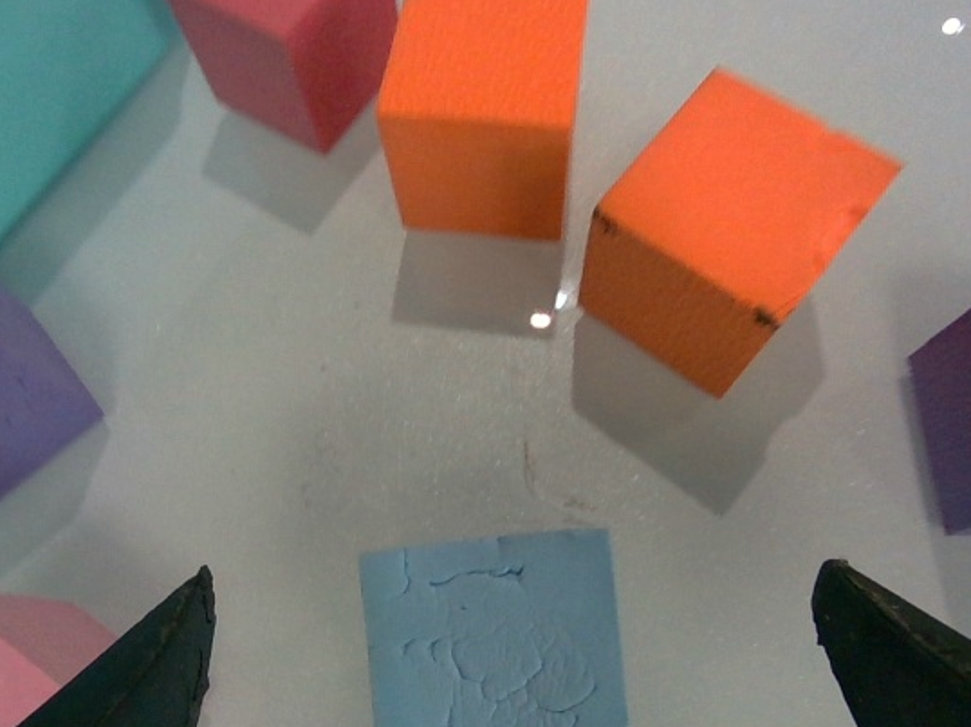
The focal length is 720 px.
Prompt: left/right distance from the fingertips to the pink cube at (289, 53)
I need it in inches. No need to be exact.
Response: left 2

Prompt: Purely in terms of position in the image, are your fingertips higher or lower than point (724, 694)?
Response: Higher

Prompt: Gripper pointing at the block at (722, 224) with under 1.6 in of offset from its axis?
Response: No

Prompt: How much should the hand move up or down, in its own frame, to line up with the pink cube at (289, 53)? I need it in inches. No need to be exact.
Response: up 2

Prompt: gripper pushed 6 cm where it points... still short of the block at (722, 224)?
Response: Yes

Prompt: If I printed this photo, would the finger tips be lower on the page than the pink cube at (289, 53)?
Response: Yes

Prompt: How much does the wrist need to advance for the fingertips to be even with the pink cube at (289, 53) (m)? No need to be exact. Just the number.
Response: 0.19

